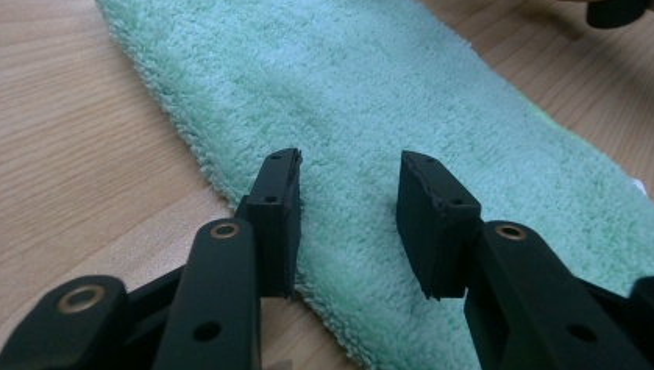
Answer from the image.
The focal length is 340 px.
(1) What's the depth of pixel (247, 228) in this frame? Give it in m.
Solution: 0.07
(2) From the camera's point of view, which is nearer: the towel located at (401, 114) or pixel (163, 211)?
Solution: pixel (163, 211)
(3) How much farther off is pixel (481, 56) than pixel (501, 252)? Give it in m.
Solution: 0.10
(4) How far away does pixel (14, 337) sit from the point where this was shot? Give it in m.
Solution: 0.05
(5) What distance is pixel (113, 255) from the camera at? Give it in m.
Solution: 0.10
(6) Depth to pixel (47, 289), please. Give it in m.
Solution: 0.09
